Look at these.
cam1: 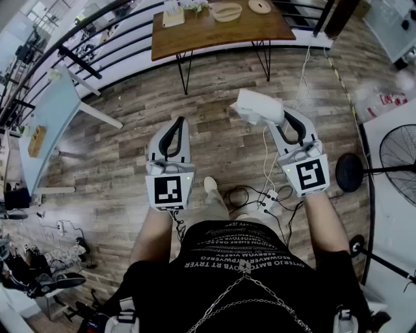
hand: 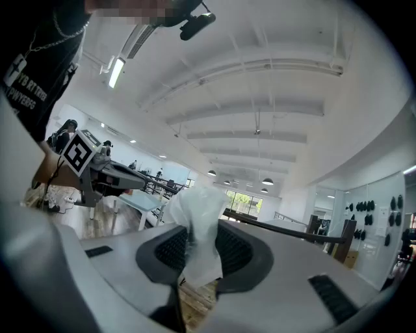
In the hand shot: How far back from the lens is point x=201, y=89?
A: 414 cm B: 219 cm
B
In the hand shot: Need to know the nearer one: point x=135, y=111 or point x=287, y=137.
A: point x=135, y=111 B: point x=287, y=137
B
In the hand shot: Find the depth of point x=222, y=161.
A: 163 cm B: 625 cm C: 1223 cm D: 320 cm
B
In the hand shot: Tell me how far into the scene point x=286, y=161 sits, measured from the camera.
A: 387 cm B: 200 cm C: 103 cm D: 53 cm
A
